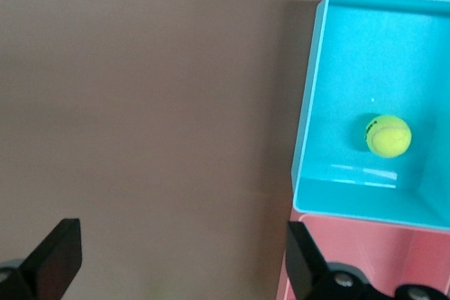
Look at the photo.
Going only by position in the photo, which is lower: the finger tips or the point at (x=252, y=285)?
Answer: In the photo, the point at (x=252, y=285) appears lower than the finger tips.
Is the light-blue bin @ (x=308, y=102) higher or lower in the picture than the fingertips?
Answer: In the picture, the light-blue bin @ (x=308, y=102) appears higher than the fingertips.
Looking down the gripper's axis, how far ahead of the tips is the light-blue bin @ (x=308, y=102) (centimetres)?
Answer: Looking down the gripper's axis, the fingertips are behind the light-blue bin @ (x=308, y=102) by 34.7 centimetres.
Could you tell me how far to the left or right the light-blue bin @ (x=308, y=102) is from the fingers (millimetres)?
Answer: The lateral move that lines the hand up with the light-blue bin @ (x=308, y=102) is 158 millimetres right.
